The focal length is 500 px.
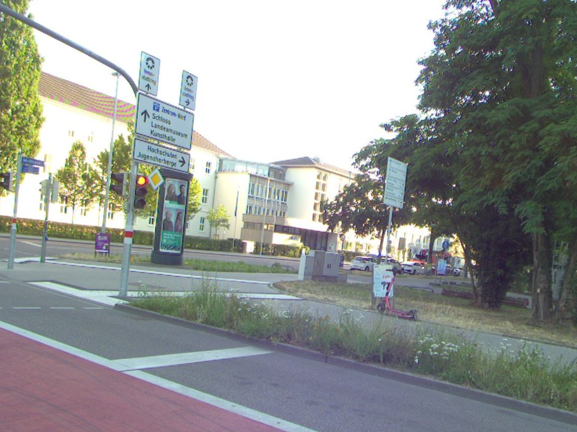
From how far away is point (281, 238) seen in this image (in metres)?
65.6

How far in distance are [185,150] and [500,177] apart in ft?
32.5

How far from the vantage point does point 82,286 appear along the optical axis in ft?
45.7

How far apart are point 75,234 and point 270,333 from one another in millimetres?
37935

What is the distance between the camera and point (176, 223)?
24.5m

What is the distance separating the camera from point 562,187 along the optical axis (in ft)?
40.8

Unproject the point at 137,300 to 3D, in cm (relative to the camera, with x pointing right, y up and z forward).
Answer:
(-331, -179, 1108)

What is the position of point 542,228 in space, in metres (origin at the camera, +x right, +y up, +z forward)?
(6.65, -0.32, 12.91)

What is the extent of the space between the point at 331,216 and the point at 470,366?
31070 mm

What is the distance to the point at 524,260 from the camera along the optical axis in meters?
20.0

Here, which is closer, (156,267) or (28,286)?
(28,286)

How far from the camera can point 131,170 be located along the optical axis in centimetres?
4929

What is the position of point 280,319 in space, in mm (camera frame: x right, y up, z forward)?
(-148, -1988, 9972)

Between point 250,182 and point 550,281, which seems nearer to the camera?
point 550,281

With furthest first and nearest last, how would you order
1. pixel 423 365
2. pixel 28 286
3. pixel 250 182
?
pixel 250 182, pixel 28 286, pixel 423 365

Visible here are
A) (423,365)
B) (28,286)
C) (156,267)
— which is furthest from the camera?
(156,267)

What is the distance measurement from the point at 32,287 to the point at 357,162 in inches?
1132

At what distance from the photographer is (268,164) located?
79.6 metres

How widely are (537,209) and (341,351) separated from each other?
8281 millimetres

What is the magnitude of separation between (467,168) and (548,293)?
15.3ft

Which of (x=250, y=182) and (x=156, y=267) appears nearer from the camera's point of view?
(x=156, y=267)

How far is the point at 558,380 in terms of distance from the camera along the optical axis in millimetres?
6702

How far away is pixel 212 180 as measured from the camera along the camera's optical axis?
77.4 m
